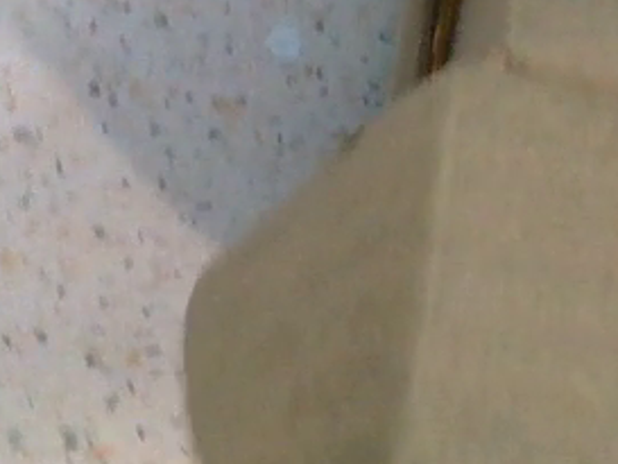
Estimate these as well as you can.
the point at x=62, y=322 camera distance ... 0.174 m
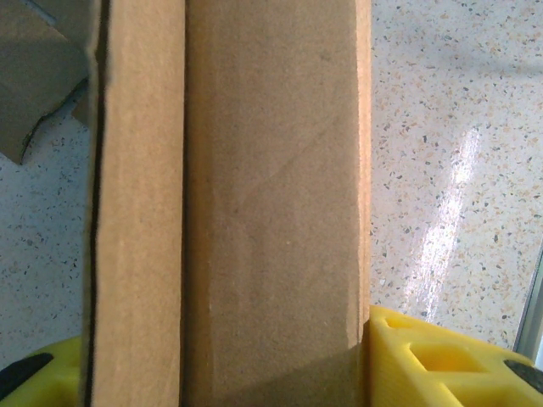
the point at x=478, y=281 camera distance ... 0.228 m
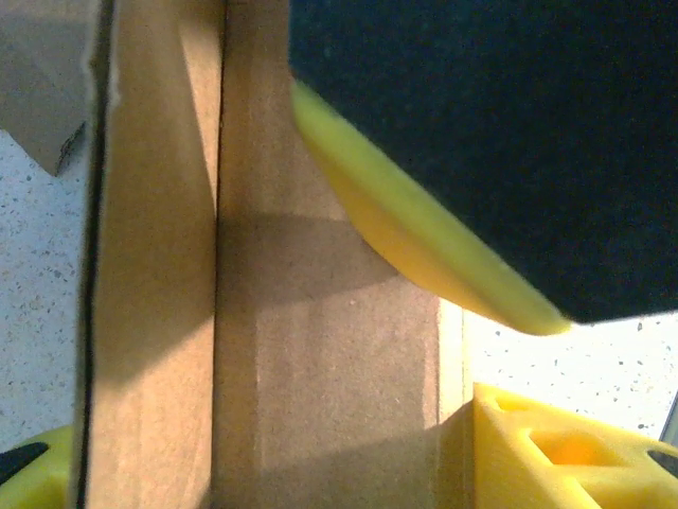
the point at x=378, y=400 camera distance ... 0.071 m
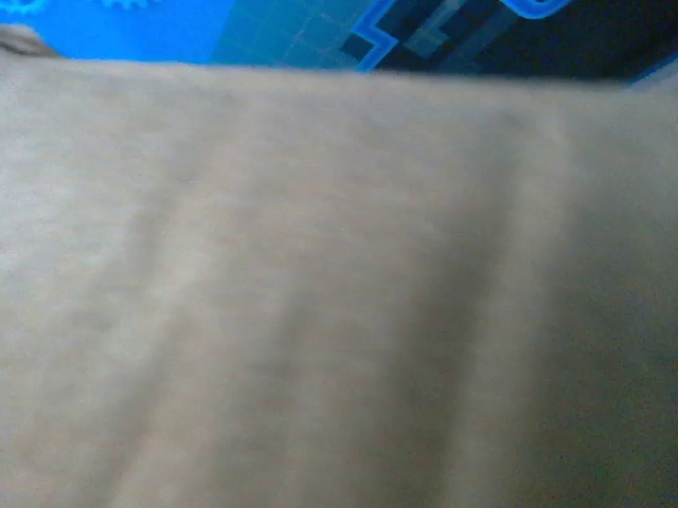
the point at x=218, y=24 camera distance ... 0.401 m
